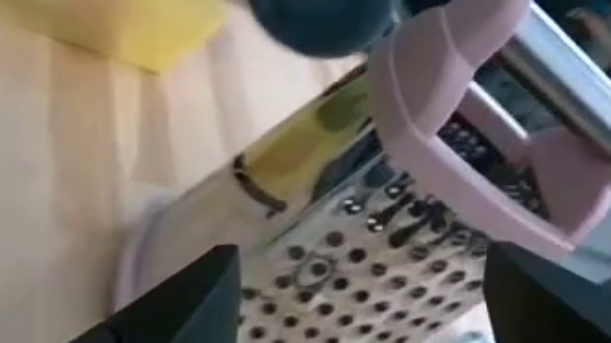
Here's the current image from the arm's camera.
Query: How far forward until the jaws are level with the grater seen at [351, 280], in millimeters?
Result: Close to 135 mm.
Query: Which way, up or down in its own camera frame, should the end effector shift to point directly at the grater seen at [351, 280]?
Result: Looks like down.
